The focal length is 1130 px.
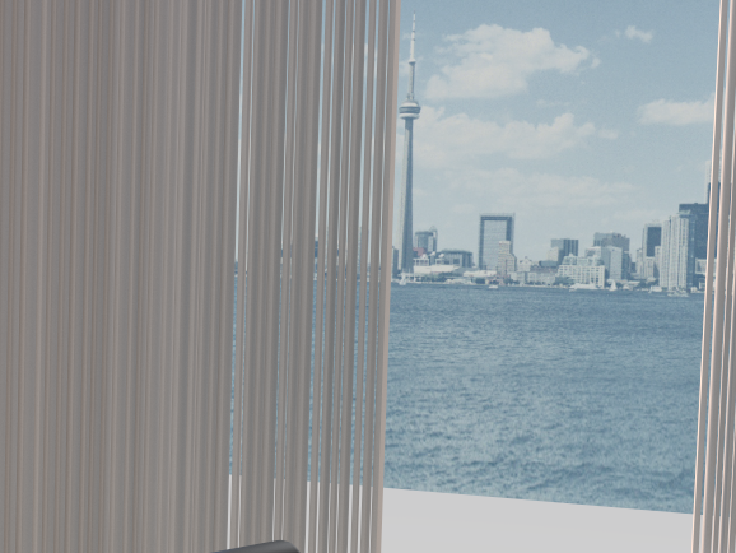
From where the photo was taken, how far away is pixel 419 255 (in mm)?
32650

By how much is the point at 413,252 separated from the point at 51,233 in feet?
98.7

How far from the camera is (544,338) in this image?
31.8m

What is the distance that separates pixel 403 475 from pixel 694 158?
11863 millimetres

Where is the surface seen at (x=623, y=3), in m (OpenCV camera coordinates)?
(6.84, -7.33, 31.47)

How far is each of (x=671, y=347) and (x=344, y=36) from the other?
1157 inches

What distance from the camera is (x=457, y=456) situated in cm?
3233

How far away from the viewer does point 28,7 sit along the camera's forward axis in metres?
2.68

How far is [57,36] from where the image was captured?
2.70 m

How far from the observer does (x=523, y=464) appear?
31.9m

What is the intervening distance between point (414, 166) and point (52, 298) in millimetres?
30268

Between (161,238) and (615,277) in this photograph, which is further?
(615,277)

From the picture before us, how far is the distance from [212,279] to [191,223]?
148mm

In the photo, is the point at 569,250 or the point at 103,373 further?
the point at 569,250

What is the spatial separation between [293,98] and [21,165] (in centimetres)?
70

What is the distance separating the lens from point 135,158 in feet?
9.02

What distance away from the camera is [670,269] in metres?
31.1

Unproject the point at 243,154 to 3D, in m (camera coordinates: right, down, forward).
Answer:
(-0.31, -0.30, 2.83)

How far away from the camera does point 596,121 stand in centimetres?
3159

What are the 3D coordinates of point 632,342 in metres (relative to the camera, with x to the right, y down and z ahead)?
(7.18, 1.81, 31.29)

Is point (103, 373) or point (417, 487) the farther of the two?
point (417, 487)
